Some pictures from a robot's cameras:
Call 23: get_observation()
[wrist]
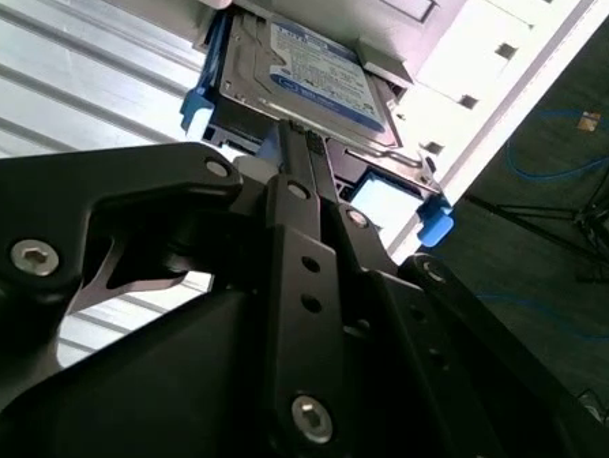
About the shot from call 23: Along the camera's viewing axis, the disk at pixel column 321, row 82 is 256 mm out.
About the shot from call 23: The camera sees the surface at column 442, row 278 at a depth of 123 mm.
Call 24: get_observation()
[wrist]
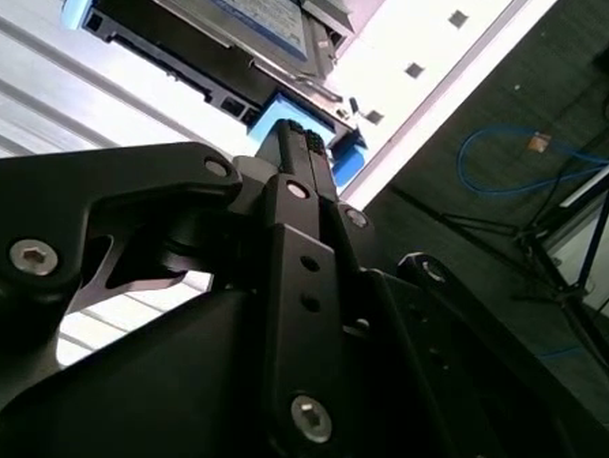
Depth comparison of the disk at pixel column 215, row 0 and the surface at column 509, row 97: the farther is the surface at column 509, row 97.
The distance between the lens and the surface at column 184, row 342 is 75 mm.
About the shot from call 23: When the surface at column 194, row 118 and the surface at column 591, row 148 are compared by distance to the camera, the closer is the surface at column 194, row 118.
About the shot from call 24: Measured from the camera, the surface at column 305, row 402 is 69 mm away.
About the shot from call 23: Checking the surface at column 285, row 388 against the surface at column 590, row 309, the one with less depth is the surface at column 285, row 388.
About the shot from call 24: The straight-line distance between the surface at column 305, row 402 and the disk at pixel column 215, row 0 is 171 mm.
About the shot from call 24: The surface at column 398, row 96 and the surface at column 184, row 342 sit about 310 mm from each other.
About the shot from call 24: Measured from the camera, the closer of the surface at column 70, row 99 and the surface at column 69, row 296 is the surface at column 69, row 296.
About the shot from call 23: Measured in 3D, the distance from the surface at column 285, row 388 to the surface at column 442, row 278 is 64 mm.
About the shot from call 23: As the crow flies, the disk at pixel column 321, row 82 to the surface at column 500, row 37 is 157 mm.
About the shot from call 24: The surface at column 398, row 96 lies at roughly 356 mm from the camera.
